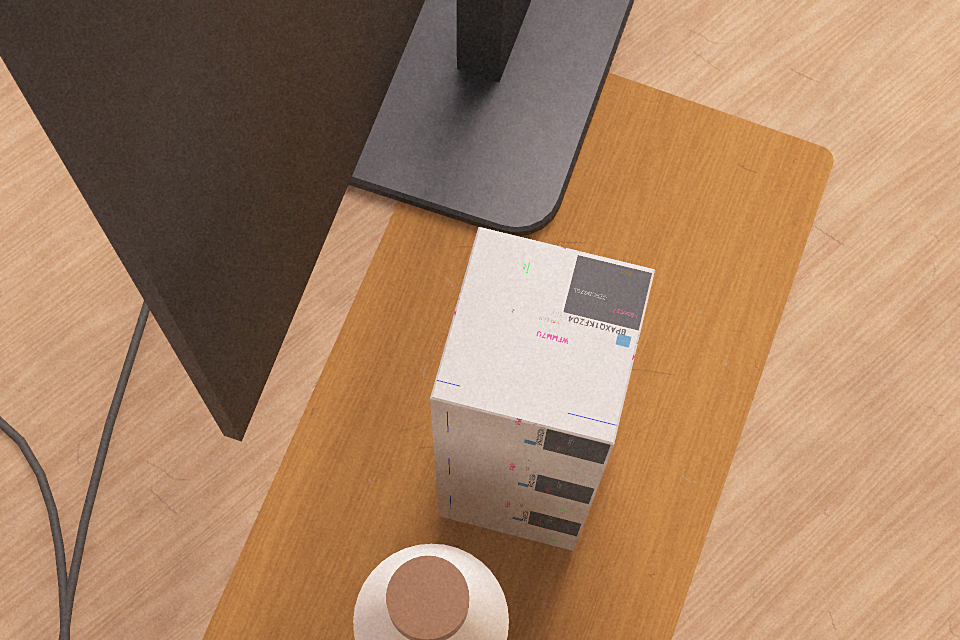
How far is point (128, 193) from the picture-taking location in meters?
0.391

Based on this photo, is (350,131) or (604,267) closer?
(604,267)

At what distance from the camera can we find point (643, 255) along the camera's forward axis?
0.786 m

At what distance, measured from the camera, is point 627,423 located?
2.474 ft

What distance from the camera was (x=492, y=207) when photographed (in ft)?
2.569

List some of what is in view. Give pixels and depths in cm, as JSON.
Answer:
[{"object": "box", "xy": [533, 385], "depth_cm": 54.2}]

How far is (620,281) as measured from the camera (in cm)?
55.7

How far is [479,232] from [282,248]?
77 mm

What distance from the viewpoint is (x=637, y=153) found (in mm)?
806

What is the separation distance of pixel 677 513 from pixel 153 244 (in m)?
0.389

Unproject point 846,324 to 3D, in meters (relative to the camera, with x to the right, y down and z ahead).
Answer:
(0.194, 0.002, 0.775)

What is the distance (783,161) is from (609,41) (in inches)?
4.63

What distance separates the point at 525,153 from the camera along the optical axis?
79.4 cm

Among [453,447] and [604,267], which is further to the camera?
[453,447]

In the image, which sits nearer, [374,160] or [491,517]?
[491,517]

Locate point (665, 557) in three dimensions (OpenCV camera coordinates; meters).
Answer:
(0.093, 0.119, 0.731)

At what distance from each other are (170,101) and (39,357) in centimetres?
40.1

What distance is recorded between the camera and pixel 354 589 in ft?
2.374
